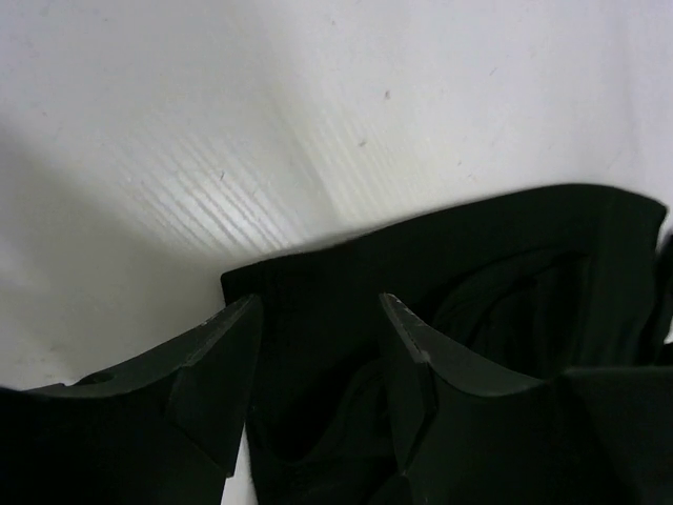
distance, fingertips to the black fabric near column 538, row 278 = 18.4 centimeters
